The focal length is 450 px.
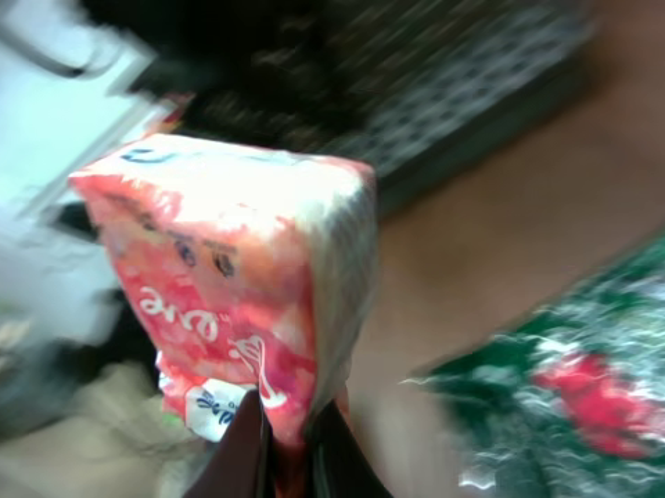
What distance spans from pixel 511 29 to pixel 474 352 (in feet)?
0.947

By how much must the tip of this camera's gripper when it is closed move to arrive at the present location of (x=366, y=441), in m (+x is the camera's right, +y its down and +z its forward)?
(0.032, 0.102, 0.226)

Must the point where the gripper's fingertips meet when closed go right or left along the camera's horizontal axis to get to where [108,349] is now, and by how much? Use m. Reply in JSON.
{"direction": "left", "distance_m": 0.150}

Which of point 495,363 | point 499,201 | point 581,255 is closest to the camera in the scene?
point 495,363

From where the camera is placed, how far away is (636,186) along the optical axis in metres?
0.330

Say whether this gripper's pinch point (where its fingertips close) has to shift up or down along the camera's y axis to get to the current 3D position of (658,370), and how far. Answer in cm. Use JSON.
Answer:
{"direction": "down", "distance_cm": 2.3}

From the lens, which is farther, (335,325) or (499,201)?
(499,201)

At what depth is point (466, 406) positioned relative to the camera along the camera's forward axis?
0.887 ft

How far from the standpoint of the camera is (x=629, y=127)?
0.374 metres

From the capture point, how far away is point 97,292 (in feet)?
1.010

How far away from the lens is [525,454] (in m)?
0.237

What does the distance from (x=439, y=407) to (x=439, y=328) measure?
0.066 m

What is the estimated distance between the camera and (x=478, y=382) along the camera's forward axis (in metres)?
0.280

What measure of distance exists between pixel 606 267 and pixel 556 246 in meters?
0.043

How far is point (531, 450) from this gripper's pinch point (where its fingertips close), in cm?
19.2

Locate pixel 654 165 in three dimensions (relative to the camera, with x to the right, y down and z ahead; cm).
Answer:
(22.4, -5.9, 33.3)

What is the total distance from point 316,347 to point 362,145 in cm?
40.1

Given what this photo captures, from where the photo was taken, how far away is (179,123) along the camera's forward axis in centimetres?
29.8

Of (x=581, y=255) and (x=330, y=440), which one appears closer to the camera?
(x=330, y=440)

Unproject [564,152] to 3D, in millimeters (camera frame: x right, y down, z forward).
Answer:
(196, -82, 400)

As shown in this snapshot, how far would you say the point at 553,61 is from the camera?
0.429 metres

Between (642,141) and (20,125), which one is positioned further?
(20,125)

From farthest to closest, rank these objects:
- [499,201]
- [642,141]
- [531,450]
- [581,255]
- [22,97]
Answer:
[22,97]
[499,201]
[642,141]
[581,255]
[531,450]

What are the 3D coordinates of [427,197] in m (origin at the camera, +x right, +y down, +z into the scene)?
(0.099, -0.055, 0.486)

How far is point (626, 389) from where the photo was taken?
9.11 inches

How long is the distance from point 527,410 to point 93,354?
28.2cm

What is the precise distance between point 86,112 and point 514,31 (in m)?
2.302
